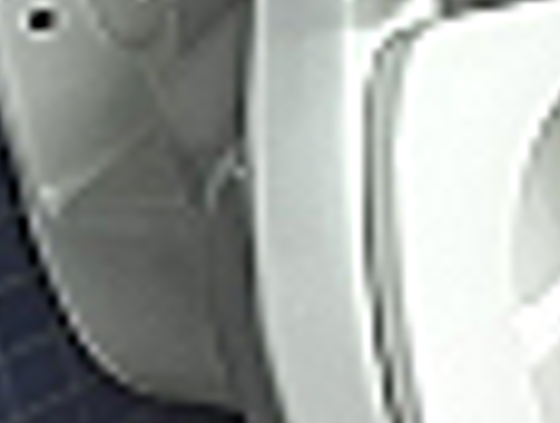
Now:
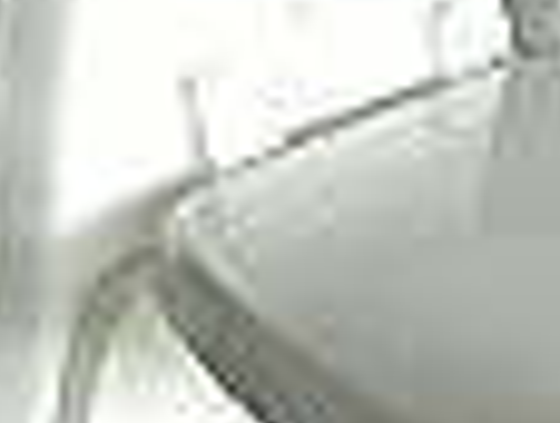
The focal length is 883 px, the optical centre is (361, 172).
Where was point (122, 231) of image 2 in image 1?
out of view
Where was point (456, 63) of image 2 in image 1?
out of view
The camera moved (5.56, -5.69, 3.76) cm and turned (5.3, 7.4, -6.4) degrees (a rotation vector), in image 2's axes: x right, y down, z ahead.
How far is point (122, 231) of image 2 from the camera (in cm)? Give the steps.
In image 1: out of view, so can't triangulate
Depth by eye ≈ 30.4 cm
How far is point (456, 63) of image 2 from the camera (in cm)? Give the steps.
In image 1: out of view, so can't triangulate
Depth by eye ≈ 45.0 cm
